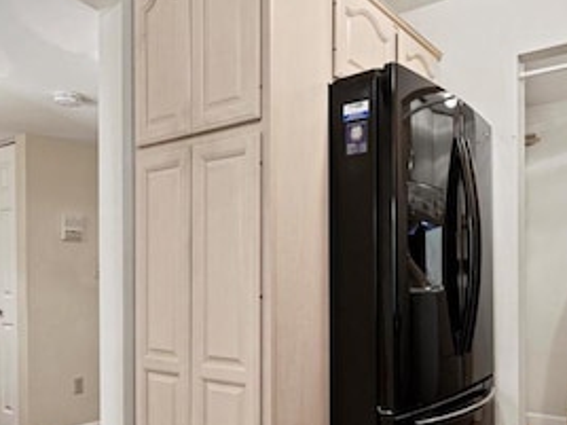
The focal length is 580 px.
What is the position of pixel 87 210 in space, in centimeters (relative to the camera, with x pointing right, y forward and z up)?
(-159, 478, -1)

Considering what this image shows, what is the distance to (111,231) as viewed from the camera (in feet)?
7.27

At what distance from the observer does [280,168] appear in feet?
5.85

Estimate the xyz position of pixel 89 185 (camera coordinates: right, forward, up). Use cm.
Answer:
(-157, 480, 19)

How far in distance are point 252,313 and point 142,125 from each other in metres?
0.85

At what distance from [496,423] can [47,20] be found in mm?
2756

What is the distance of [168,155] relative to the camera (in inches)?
80.5

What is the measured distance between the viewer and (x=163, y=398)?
196 cm

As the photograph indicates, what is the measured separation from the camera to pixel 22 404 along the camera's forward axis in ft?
13.5

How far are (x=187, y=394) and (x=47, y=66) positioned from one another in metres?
2.19

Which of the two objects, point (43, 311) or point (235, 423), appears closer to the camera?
point (235, 423)

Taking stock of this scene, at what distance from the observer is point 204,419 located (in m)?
1.83

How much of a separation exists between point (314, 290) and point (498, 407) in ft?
4.25

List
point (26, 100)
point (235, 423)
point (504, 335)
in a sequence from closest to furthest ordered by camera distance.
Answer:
1. point (235, 423)
2. point (504, 335)
3. point (26, 100)

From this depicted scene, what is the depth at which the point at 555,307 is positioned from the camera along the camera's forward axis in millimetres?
4388

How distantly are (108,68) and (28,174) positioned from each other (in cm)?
249

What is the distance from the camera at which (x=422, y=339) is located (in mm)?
1900

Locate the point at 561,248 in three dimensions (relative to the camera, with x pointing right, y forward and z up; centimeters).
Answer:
(215, 441, -30)

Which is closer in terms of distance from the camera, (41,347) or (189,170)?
(189,170)

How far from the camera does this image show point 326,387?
1.92 m

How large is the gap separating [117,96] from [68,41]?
3.15ft

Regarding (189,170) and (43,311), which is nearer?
(189,170)

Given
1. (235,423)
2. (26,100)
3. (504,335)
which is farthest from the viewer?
(26,100)
